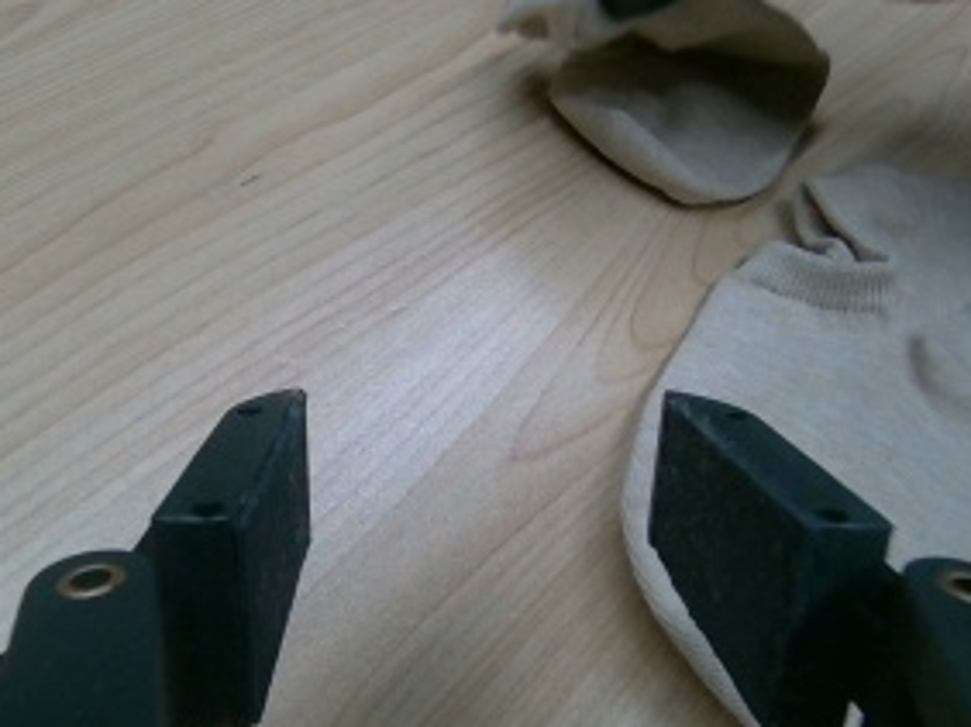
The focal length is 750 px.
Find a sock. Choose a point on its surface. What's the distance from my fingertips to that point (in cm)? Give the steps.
Where the fingertips would meet: pixel (473, 456), depth ≈ 11.4 cm
Sock: pixel (690, 84), depth ≈ 23.0 cm
Ahead = object depth - fingertip depth = 23.0 - 11.4 = 11.6 cm
Right of the fingertips ≈ 7.7 cm
Down from the fingertips ≈ -10.7 cm
Total distance = sqrt(ahead^2 + right^2 + down^2) = sqrt(11.6^2 + 7.7^2 + (-10.7)^2) = 17.6 cm
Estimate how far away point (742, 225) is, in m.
0.21
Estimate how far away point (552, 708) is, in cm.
13.4
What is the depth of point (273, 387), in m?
0.17
